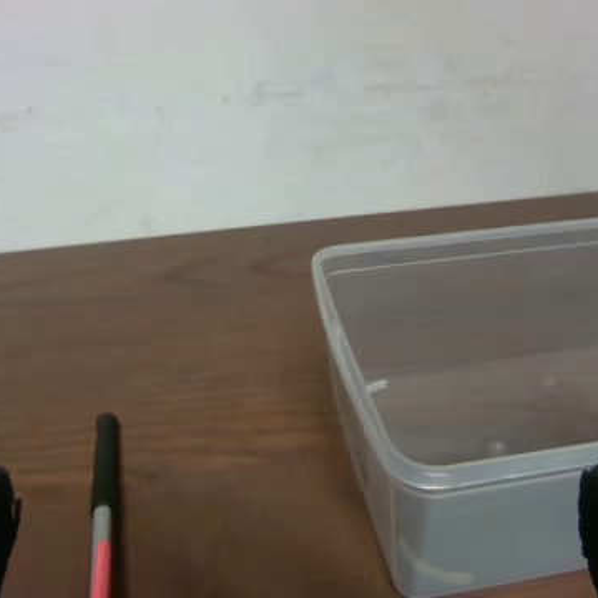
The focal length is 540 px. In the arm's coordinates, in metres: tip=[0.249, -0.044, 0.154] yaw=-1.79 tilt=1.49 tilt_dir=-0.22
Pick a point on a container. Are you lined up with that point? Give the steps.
Container: at (548, 348)
Where the gripper would land, going straight down: below the image
Gap right in the image ≈ 0.172 m
Gap up in the image ≈ 0.266 m
Image right, in the arm's axes = (cos(yaw), sin(yaw)) = (cos(-1.79), sin(-1.79)) = (-0.217, -0.976)
Image up, in the arm's axes = (-sin(yaw), cos(yaw)) = (0.976, -0.217)
Move = gap right × image right + gap up × image up = 0.172 × (-0.217, -0.976) + 0.266 × (0.976, -0.217) = (0.222, -0.226) m
Goal = tip + move = (0.249, -0.044) + (0.222, -0.226) = (0.471, -0.270) m
Distance to move = √(0.222² + (-0.226)²) = 0.317 m
Lined up (within 0.02 m)? 0.317 ≥ 0.02, so no
